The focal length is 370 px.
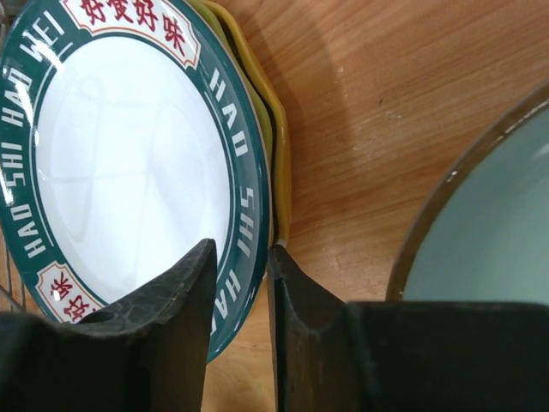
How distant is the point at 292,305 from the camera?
0.269 ft

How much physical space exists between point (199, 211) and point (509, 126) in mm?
135

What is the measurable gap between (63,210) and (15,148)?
4.7 cm

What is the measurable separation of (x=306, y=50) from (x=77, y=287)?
0.191 meters

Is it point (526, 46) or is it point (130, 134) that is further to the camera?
point (130, 134)

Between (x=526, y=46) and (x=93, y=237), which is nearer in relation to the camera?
(x=526, y=46)

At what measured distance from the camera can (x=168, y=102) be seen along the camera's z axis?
0.582 ft

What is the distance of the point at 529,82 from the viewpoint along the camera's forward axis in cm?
12.6

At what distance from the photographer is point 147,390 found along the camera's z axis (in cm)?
6.2

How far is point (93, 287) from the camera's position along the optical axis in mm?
221

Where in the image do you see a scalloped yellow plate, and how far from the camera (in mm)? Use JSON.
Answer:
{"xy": [279, 146], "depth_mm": 151}

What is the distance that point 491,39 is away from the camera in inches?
5.05

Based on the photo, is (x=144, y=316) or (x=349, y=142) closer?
(x=144, y=316)

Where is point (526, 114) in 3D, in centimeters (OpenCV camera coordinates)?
(8.4, -3.1, 12.6)

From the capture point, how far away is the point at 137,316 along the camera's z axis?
0.239 ft

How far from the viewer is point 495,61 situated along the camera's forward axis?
0.423 ft

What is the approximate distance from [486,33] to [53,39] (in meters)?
0.199

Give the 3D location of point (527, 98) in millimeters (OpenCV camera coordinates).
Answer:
(84, -36, 126)
